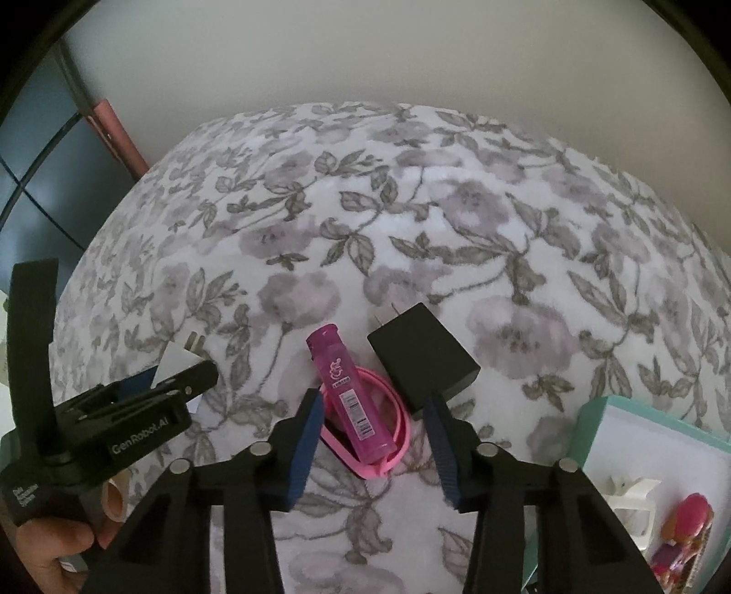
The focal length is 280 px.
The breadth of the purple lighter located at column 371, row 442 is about 0.019 m.
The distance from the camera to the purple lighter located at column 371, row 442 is 0.129 m.
